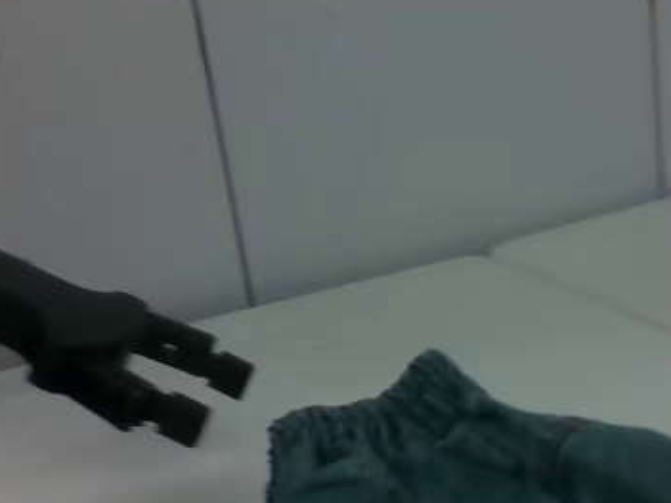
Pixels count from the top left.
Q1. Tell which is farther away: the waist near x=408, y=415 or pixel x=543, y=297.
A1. Pixel x=543, y=297

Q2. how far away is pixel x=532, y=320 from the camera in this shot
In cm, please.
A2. 79.5 cm

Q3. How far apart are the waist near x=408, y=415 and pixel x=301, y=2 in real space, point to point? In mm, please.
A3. 371 mm

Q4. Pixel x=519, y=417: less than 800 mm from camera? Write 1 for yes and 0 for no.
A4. 1

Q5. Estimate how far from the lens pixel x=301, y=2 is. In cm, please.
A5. 87.3 cm

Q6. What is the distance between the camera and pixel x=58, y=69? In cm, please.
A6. 82.7 cm

